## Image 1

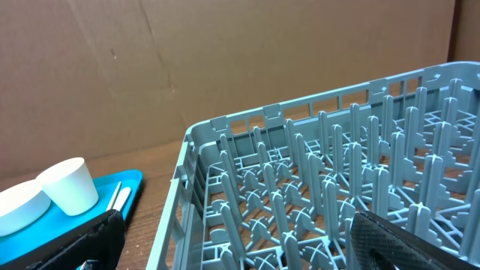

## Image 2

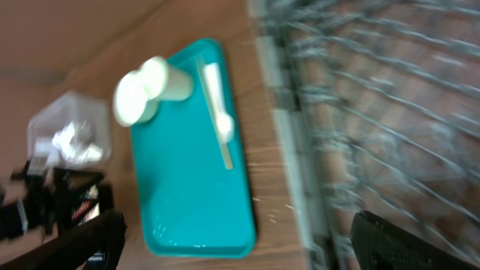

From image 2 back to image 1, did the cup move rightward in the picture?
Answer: no
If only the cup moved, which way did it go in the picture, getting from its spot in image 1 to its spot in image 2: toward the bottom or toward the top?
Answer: toward the top
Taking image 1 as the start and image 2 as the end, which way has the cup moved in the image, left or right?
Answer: right
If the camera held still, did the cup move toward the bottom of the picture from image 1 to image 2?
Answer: no
